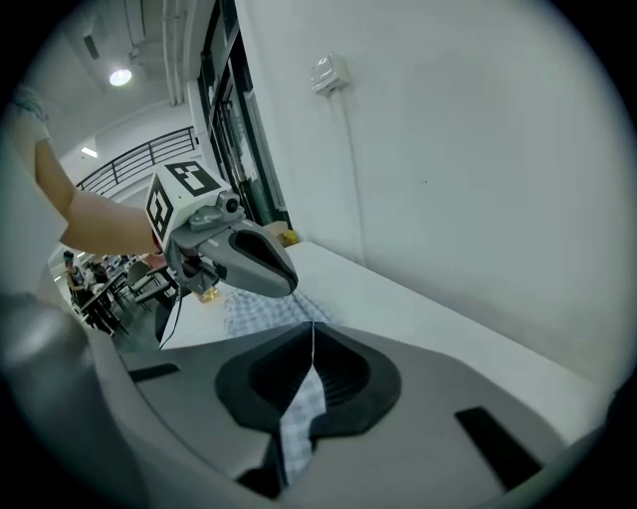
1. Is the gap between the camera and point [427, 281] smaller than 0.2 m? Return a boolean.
false
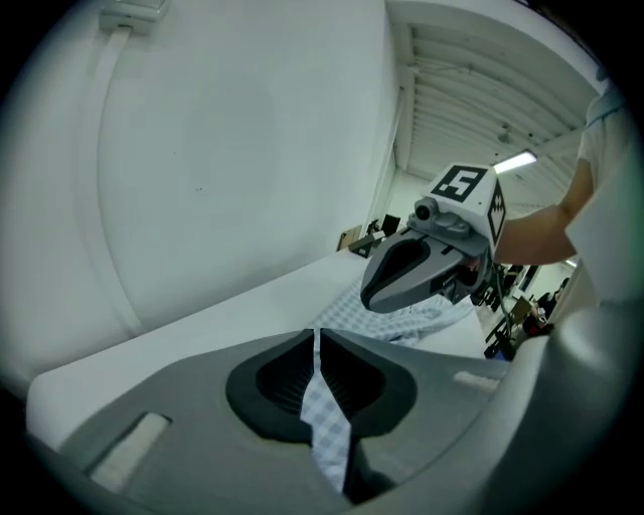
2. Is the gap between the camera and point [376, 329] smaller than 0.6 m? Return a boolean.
true
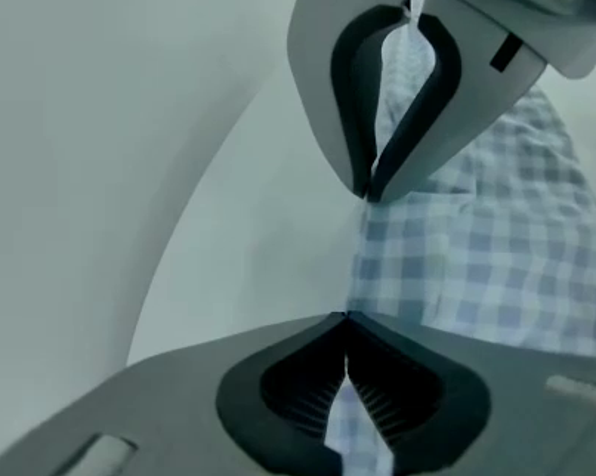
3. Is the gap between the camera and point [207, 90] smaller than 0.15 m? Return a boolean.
false
